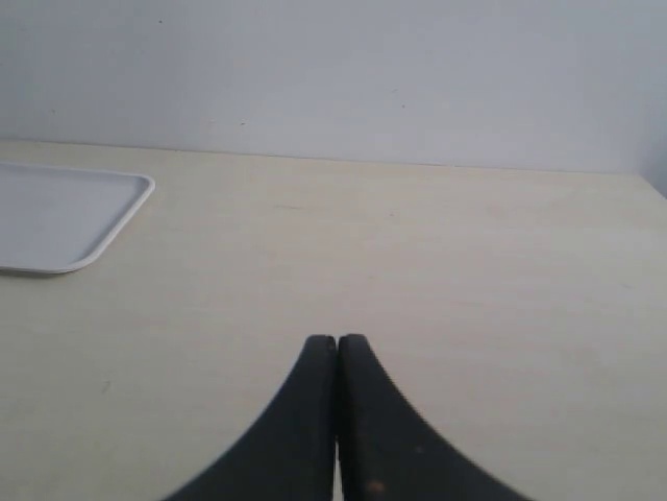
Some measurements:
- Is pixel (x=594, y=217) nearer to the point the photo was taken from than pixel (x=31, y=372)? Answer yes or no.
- No
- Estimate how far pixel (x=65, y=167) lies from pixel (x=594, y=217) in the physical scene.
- It comes to 0.624m.
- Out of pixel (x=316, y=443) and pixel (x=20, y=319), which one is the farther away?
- Pixel (x=20, y=319).
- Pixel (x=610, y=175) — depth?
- Roughly 0.694m from the viewpoint.
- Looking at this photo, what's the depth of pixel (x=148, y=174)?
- Depth: 0.626m.
